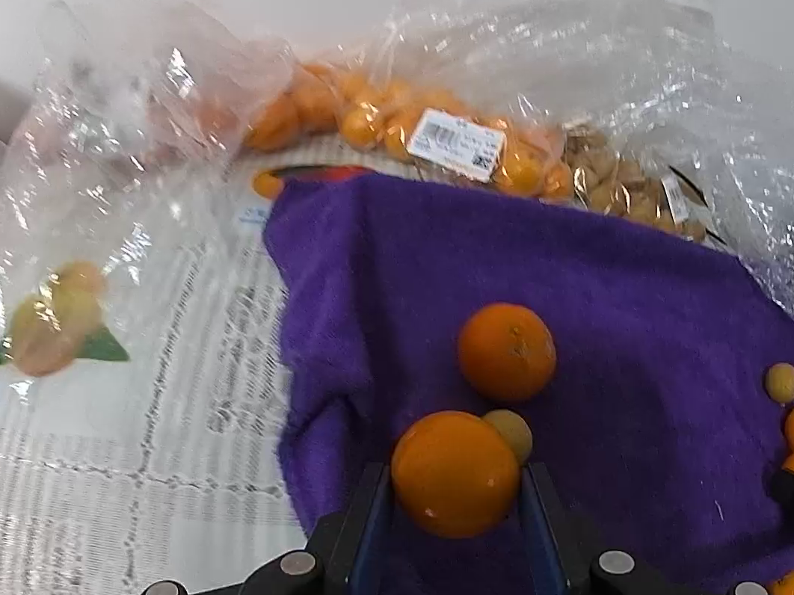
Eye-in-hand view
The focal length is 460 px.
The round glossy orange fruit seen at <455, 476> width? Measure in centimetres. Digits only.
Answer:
3.0
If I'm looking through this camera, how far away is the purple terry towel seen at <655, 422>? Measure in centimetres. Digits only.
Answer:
21.6
